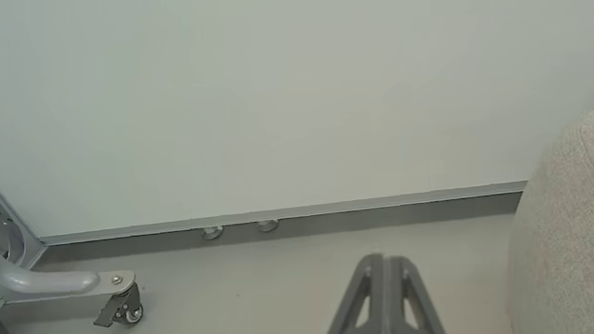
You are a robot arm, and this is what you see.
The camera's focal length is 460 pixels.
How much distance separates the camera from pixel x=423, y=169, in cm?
About 68.2 cm

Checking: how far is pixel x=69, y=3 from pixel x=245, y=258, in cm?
About 43.7 cm

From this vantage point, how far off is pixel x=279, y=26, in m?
About 0.600 m

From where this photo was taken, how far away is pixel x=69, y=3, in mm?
About 623 mm

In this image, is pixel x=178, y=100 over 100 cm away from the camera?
No

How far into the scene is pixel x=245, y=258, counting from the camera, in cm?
About 80.3 cm

